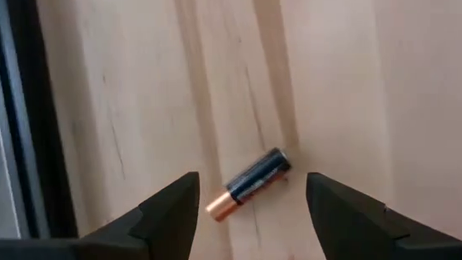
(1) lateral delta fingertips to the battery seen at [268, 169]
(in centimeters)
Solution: right 0.8 centimetres
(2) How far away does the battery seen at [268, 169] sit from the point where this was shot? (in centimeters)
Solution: approx. 13.7 centimetres
